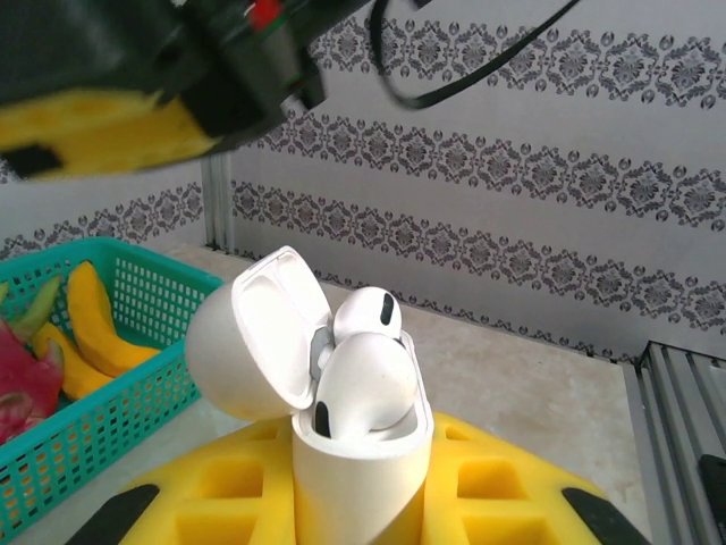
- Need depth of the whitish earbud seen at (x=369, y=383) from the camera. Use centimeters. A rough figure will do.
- 6 cm.
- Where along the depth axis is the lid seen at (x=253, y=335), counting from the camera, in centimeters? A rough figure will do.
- 6 cm.
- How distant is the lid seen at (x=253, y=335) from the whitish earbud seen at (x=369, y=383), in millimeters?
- 17 mm.
